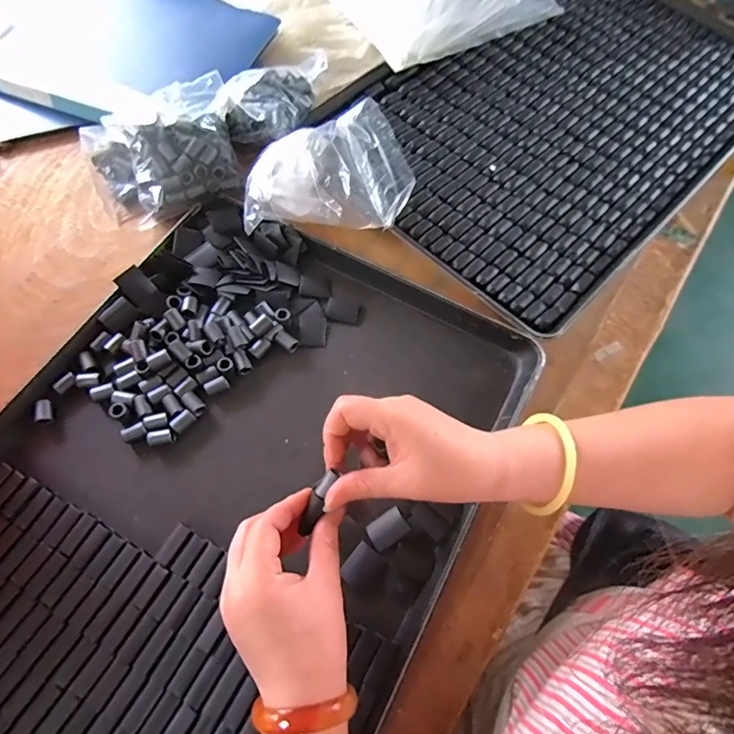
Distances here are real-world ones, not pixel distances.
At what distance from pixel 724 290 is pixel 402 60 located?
4.503 feet

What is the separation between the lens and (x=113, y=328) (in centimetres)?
45.8

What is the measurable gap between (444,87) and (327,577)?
1.944ft

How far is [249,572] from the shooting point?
27.7cm

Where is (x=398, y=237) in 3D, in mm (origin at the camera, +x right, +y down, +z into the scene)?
(34, -138, 505)

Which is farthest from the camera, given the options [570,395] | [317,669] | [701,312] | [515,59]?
[701,312]

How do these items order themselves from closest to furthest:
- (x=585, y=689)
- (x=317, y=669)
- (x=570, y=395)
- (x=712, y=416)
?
(x=317, y=669)
(x=585, y=689)
(x=712, y=416)
(x=570, y=395)

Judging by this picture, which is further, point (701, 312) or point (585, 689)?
point (701, 312)

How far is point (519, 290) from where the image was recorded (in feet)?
1.594

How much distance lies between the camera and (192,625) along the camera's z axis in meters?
0.347

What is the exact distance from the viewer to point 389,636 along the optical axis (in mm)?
358

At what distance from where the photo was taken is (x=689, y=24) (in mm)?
671

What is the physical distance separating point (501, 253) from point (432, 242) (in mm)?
74

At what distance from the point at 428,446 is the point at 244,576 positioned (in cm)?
13.5

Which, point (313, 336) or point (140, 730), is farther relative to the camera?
point (313, 336)

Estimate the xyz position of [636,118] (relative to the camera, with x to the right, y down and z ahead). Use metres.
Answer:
(0.339, -0.312, 0.595)

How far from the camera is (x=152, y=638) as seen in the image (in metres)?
0.343

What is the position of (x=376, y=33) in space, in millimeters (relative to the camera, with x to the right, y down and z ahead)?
(13, -433, 623)

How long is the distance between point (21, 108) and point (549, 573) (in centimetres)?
82.7

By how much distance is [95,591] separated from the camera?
357 mm

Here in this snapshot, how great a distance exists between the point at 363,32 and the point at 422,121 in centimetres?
17.5

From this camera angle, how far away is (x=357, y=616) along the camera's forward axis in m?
0.359

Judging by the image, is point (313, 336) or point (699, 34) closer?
point (313, 336)
